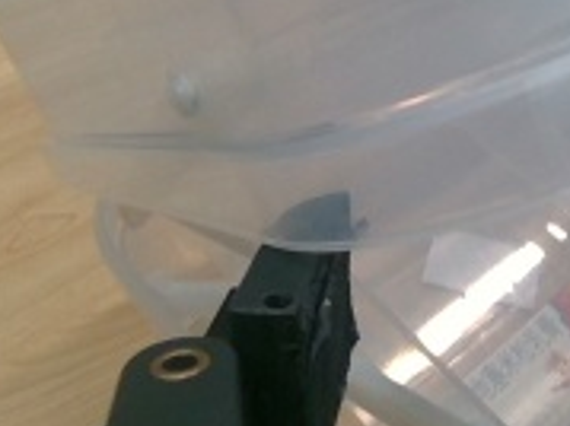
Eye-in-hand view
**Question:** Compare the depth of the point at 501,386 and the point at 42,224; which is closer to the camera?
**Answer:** The point at 501,386.

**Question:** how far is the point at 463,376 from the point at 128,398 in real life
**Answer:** 23.1 cm.

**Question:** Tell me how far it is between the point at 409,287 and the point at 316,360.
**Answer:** 23.2 cm.

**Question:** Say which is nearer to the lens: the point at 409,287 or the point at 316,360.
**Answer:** The point at 316,360.

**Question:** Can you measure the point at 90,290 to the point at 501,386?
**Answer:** 17.9 cm.

